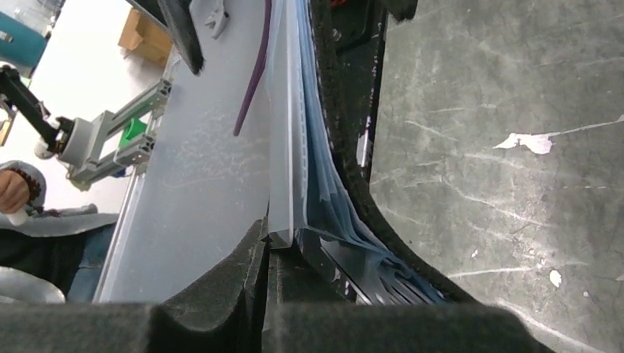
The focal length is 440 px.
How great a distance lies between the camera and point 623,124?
0.237m

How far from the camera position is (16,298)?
2.933 ft

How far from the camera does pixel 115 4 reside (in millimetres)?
2755

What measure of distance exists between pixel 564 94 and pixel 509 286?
118 mm

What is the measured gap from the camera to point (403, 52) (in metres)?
0.382

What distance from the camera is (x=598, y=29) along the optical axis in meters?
0.265

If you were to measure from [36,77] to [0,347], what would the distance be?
112.40 inches

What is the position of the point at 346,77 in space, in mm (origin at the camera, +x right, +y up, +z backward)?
(33, 96, -425)

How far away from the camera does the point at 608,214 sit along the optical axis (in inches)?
8.90

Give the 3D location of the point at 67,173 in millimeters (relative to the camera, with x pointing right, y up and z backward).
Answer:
(-622, 8, -1064)

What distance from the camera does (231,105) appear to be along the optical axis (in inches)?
23.21

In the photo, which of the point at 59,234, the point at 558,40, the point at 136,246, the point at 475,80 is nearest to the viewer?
the point at 558,40

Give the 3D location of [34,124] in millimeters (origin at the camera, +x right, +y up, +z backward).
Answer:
(-571, 107, -856)

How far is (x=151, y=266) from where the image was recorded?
591mm

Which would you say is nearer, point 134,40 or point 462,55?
point 462,55

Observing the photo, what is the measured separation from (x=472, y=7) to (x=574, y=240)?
0.198 metres

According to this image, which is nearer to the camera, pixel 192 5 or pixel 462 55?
pixel 462 55

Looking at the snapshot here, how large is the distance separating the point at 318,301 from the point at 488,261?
0.210 m

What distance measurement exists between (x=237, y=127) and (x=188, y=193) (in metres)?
0.122

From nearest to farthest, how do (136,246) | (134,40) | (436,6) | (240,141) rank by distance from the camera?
1. (436,6)
2. (240,141)
3. (136,246)
4. (134,40)

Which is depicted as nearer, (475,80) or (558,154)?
(558,154)

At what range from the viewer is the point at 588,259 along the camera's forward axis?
0.225m
